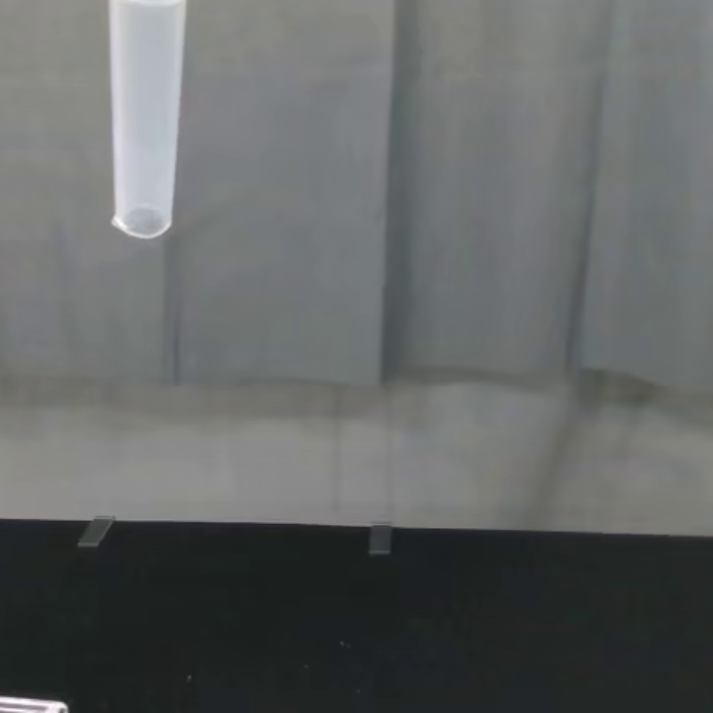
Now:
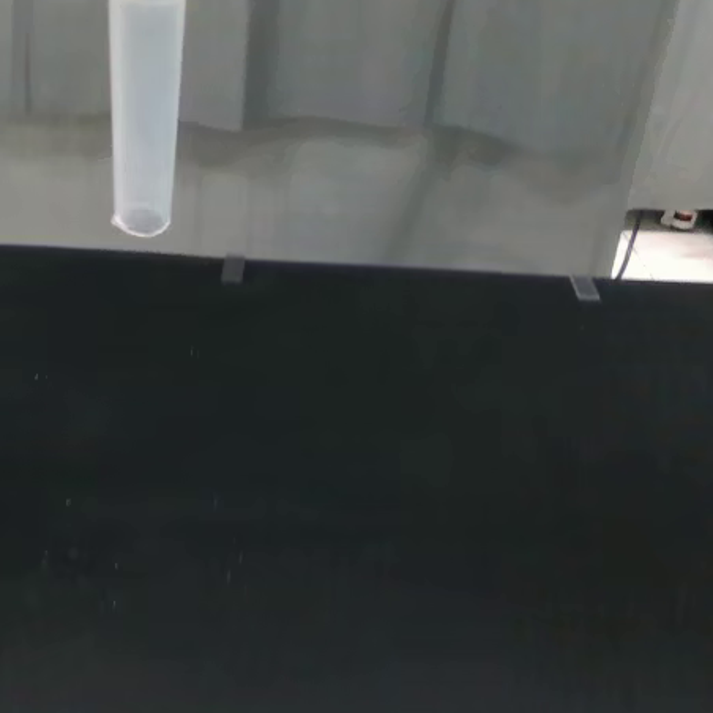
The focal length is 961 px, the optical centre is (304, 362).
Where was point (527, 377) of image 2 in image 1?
[707, 666]
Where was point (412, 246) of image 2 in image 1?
[561, 486]
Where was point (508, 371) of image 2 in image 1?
[685, 658]
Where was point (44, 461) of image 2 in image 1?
out of view
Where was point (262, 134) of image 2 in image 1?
[401, 385]
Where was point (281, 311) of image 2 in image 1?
[432, 588]
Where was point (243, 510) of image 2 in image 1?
out of view
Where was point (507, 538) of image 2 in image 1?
out of view
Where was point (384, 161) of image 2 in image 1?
[524, 405]
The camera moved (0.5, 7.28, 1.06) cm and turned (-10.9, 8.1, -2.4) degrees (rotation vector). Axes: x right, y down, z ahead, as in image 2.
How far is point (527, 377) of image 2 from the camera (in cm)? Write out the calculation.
Same point in image 1: (707, 666)
Lens distortion: small
Corrected for the turn = (707, 666) rotated by (10.9, -8.1, 2.4) degrees = (534, 477)
Disparity in y = 477 - 377 = 100 px
Pixels from centre = 477 - 362 = 115 px
Depth = (focal length * move down - pixels from centre * move ahead) / disparity = (961 * 7.28 - 115 * 1.06) / 100 = (6996.08 - 121.9) / 100 = 6874.18 / 100 = 68.7 cm
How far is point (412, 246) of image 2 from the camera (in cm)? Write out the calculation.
Same point in image 1: (561, 486)
Lens distortion: small
Corrected for the turn = (561, 486) rotated by (10.9, -8.1, 2.4) degrees = (417, 309)
Disparity in y = 309 - 246 = 63 px
Pixels from centre = 309 - 362 = -53 px
Depth = (focal length * move down - pixels from centre * move ahead) / disparity = (961 * 7.28 - (-53) * 1.06) / 63 = (6996.08 - (-56.18)) / 63 = 7052.26 / 63 = 111.9 cm
